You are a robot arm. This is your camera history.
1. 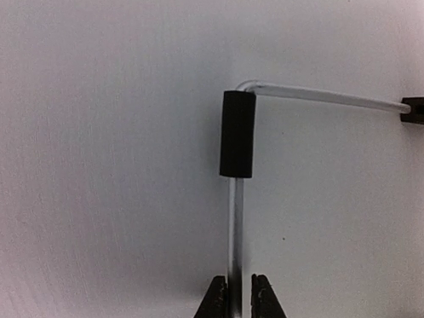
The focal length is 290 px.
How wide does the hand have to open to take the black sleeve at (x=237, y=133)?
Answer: 1.0 cm
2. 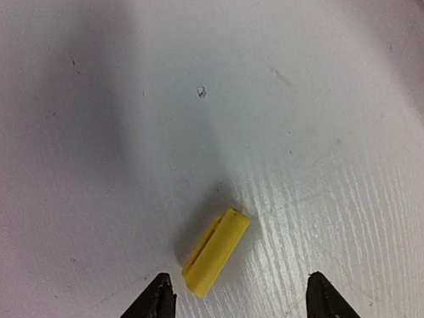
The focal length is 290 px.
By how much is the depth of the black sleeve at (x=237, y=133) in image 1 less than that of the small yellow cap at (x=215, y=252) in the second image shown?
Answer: 2.8 cm
